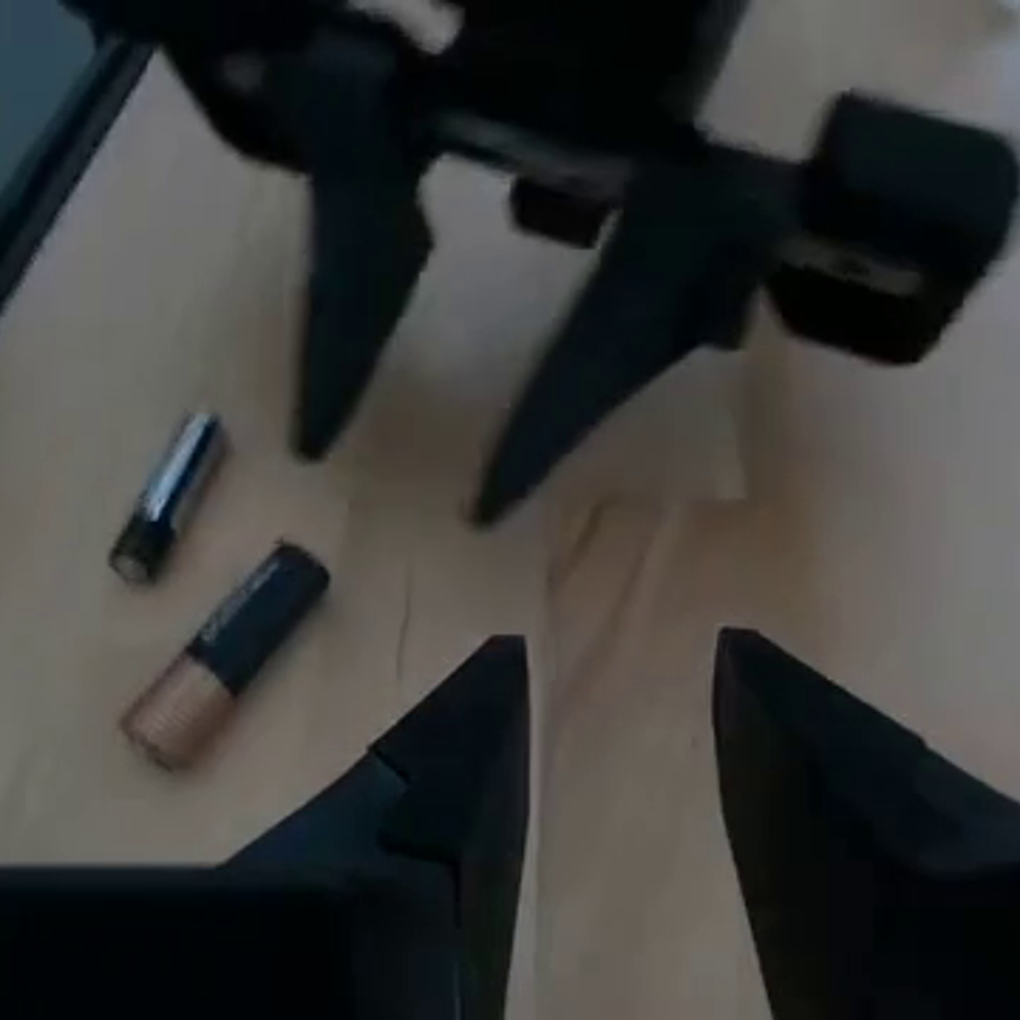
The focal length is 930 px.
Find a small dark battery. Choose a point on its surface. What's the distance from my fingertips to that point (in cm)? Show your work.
Where the fingertips would meet: pixel (607, 672), depth ≈ 10.9 cm
Small dark battery: pixel (179, 480), depth ≈ 20.3 cm
Ahead = object depth - fingertip depth = 20.3 - 10.9 = 9.4 cm
Right of the fingertips ≈ -8.5 cm
Down from the fingertips ≈ -2.6 cm
Distance = √(ahead² + right² + down²) = √(9.4² + (-8.5)² + (-2.6)²) = 12.9 cm
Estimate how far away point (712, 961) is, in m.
0.155
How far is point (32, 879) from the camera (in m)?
0.037
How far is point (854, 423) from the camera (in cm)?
23.3
